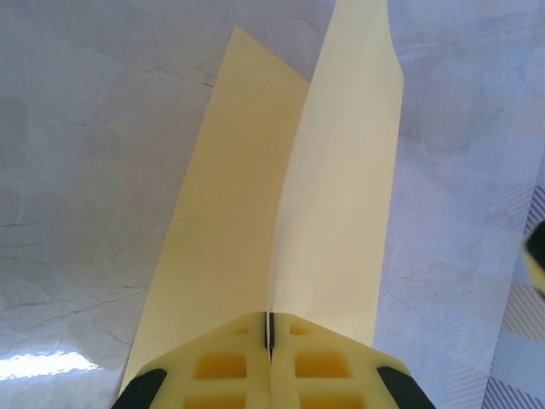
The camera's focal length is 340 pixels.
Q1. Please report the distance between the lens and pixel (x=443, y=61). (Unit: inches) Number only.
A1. 10.2

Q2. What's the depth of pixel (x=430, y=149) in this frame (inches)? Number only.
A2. 10.6

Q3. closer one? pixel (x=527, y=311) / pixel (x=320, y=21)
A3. pixel (x=320, y=21)

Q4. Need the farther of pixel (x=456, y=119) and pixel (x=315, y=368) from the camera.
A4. pixel (x=456, y=119)

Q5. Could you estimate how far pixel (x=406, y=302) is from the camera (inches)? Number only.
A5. 11.2

